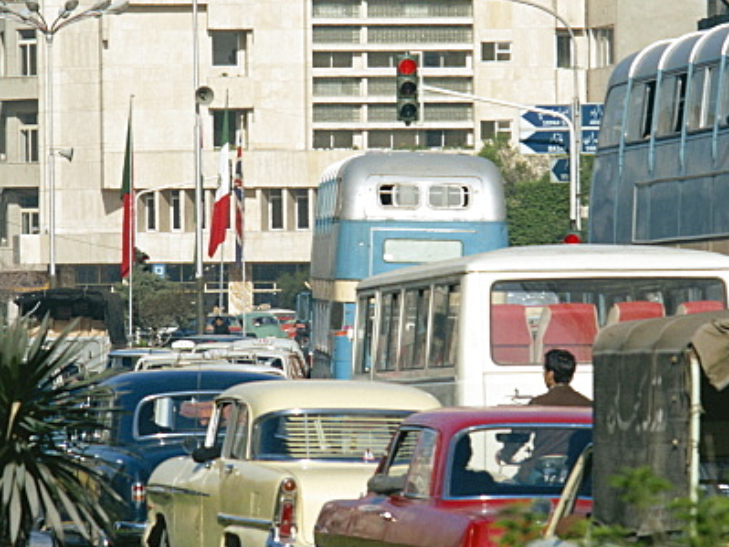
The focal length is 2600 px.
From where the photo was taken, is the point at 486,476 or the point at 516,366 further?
the point at 516,366

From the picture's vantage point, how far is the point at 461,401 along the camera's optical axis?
22.5 meters

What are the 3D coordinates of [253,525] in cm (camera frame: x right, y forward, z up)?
(-74, 1726, -168)

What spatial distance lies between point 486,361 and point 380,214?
15289 millimetres

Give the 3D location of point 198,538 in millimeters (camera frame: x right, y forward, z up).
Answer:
(-1184, 18458, -1887)

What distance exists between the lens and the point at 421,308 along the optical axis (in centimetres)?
2456

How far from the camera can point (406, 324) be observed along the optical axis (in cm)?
2532

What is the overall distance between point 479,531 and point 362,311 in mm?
14700

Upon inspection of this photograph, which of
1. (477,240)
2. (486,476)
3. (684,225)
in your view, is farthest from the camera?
(477,240)

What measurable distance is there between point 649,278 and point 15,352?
10.6 meters

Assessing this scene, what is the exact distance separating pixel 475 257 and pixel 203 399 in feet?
9.86

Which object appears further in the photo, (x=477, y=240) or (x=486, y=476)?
(x=477, y=240)

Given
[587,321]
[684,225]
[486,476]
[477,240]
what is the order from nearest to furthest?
[486,476], [587,321], [684,225], [477,240]

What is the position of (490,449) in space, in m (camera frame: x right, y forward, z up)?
(0.69, 14.31, -0.97)

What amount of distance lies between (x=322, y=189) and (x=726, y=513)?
36.8 m

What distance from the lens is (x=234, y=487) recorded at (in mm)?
17715

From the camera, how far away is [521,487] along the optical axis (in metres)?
14.1

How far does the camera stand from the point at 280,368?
109ft

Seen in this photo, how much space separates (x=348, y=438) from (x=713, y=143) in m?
9.52

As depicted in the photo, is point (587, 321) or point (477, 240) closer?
point (587, 321)

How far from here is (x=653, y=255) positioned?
2191cm

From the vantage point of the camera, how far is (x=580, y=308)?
22242 mm

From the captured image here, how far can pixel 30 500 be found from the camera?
11.9 meters
